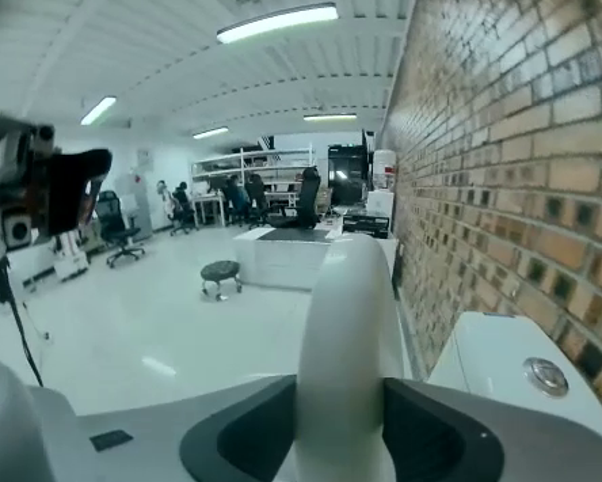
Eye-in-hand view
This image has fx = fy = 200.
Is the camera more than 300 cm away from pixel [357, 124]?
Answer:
yep
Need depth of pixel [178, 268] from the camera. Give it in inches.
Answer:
about 96.1 in
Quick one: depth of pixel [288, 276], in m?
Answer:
about 1.777 m
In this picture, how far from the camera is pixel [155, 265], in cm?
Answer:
about 257.4 cm
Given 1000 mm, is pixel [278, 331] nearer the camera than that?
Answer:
nope
